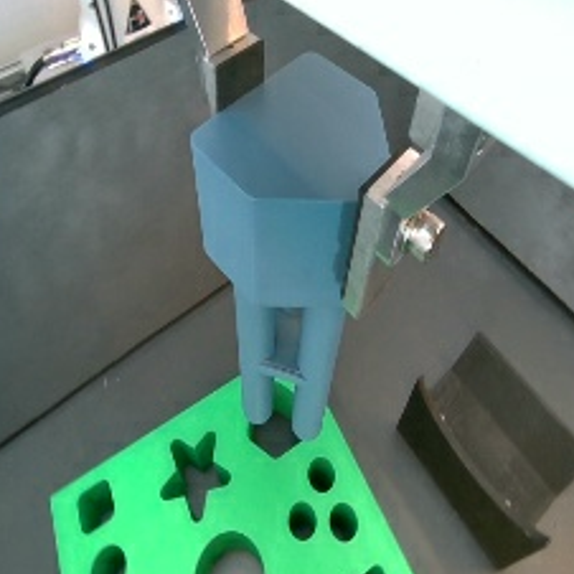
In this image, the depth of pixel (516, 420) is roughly 0.377 meters.
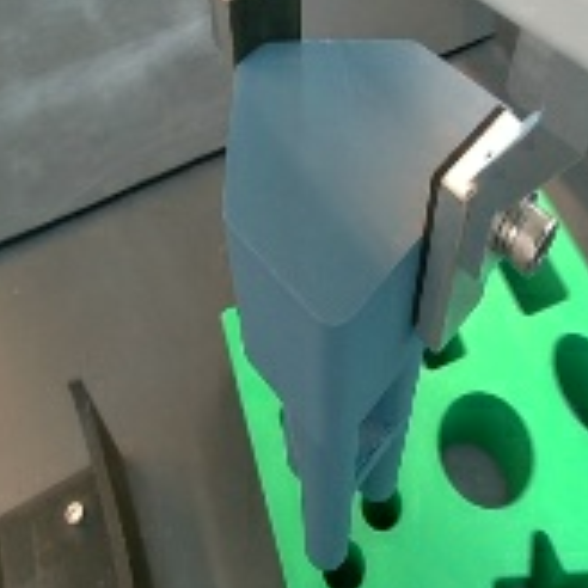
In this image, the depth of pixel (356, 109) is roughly 0.135 meters.
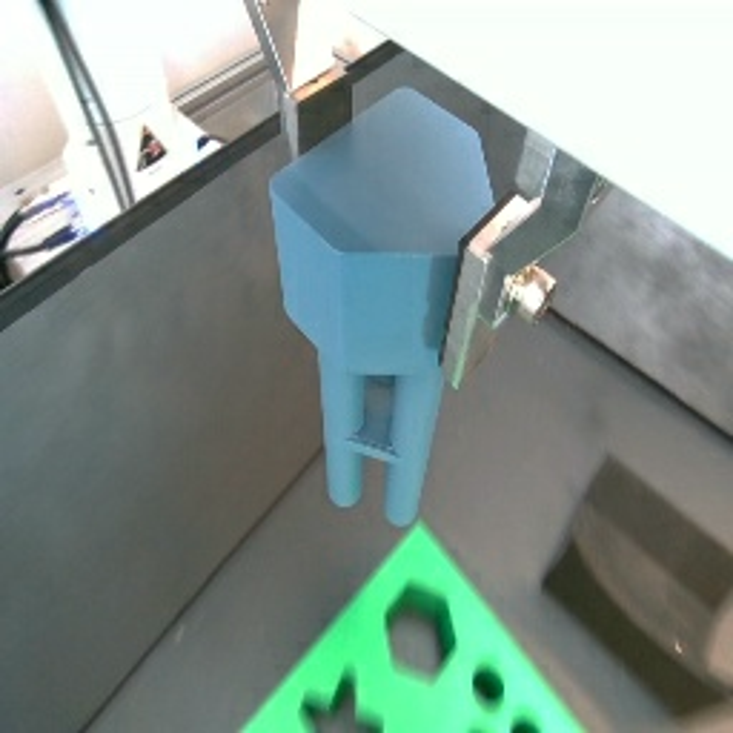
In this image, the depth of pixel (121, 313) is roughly 0.341 meters.
